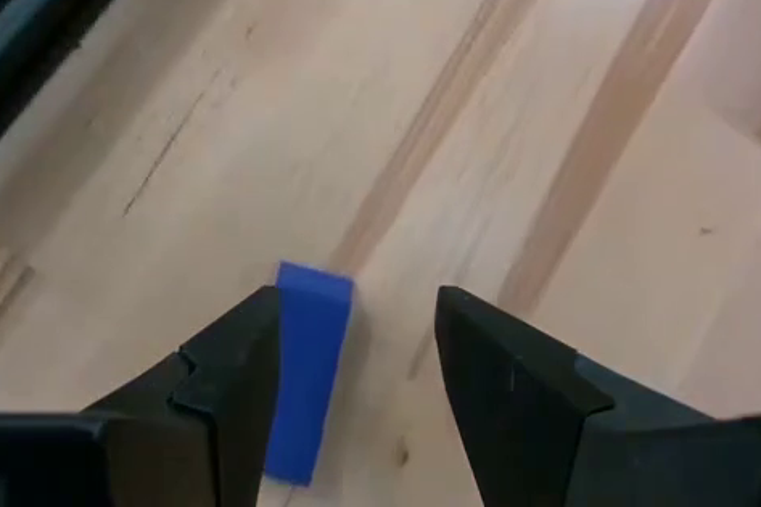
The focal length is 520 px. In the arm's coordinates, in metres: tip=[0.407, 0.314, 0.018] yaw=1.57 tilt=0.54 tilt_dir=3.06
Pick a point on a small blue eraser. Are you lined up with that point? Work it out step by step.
Small blue eraser: pixel (312, 350)
Spot straight below the gripper: (357, 313)
Error right in the image ≈ -0.011 m
Error up in the image ≈ -0.008 m
Image right, in the arm's axes = (cos(yaw), sin(yaw)) = (cos(1.57), sin(1.57)) = (0.001, 1.000)
Image up, in the arm's axes = (-sin(yaw), cos(yaw)) = (-1.000, 0.001)
Move = error right × image right + error up × image up = -0.011 × (0.001, 1.000) + (-0.008) × (-1.000, 0.001) = (0.008, -0.011) m
New position = tip + move = (0.407, 0.314) + (0.008, -0.011) = (0.415, 0.303) m
Distance to move = √(0.008² + (-0.011)²) = 0.014 m
Lined up (within 0.02 m)? 0.014 < 0.02, so yes
